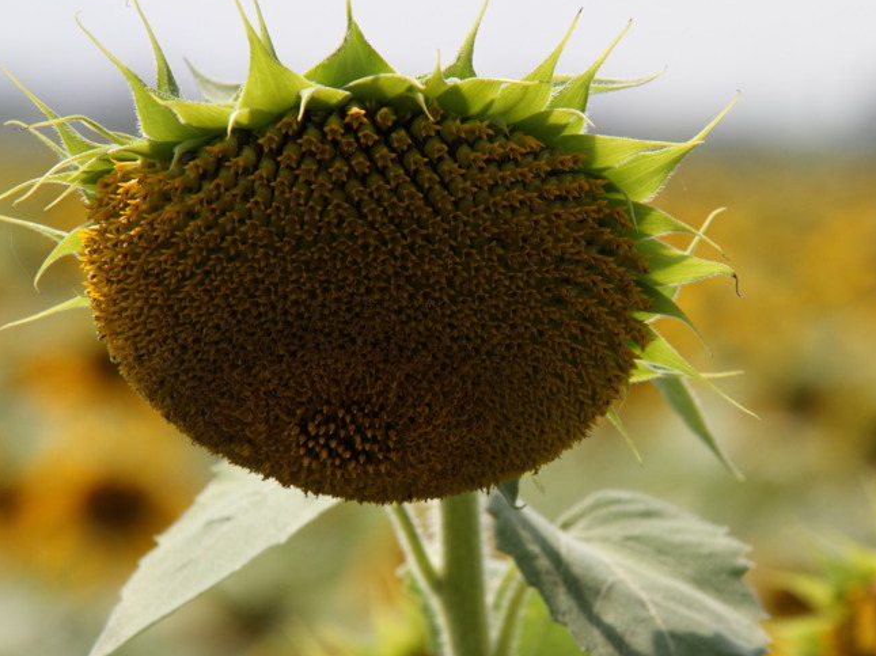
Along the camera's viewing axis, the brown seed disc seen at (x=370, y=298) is 23.4 inches out.
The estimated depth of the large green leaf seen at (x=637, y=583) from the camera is 26.3 inches.
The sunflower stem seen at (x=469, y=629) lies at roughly 28.0 inches from the camera.
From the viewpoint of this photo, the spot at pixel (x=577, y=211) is 24.0 inches away.
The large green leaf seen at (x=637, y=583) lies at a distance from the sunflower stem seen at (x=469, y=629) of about 2.9 inches.
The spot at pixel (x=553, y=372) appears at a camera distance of 24.1 inches.
